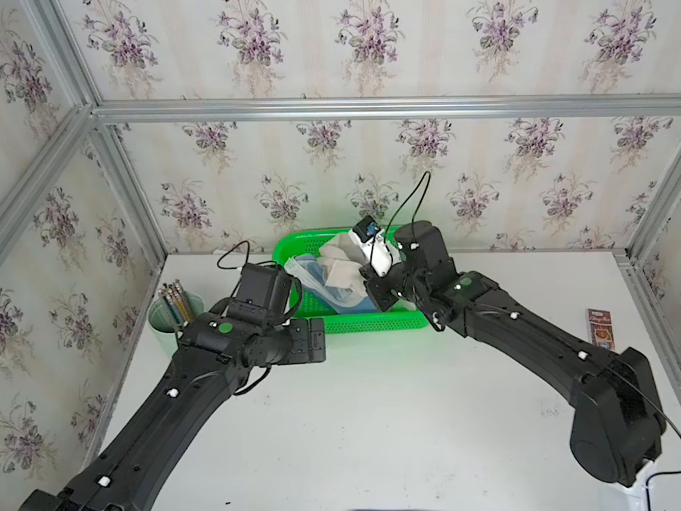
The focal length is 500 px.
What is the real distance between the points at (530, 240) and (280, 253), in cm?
61.4
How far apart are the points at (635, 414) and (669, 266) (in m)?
0.783
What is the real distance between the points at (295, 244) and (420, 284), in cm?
50.6
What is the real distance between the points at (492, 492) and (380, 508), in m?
0.194
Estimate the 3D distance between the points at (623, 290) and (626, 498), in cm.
71.8
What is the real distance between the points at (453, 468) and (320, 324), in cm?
36.7
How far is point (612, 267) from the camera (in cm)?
121.5
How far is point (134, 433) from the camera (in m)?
0.455
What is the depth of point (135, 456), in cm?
44.1
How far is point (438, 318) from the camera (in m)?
0.664
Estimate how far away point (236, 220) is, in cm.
119.4
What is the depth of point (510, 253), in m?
1.252
